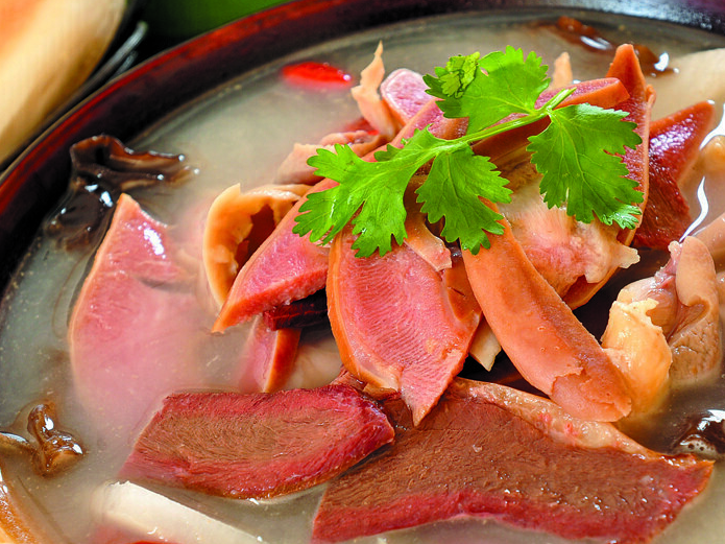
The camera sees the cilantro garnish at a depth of 26.1 centimetres.
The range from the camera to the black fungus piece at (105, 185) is 32.1 centimetres.
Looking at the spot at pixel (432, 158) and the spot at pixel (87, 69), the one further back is the spot at pixel (87, 69).
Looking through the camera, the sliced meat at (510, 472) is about 25.1 centimetres away.
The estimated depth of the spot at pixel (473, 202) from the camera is 25.9 centimetres.
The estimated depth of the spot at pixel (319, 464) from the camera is 25.5 centimetres.
